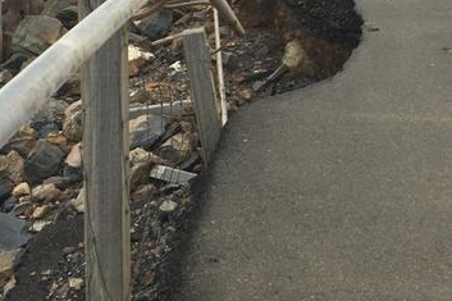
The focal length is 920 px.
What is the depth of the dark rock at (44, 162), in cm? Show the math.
Opposite edges: (53, 143), (32, 184)
Real span ≈ 33.2 cm
Apparent span = √((53 - 32)² + (184 - 143)²) = 46 px
Depth = focal length × real span / apparent span = 920 × 33.2 / 46 = 664.0 cm
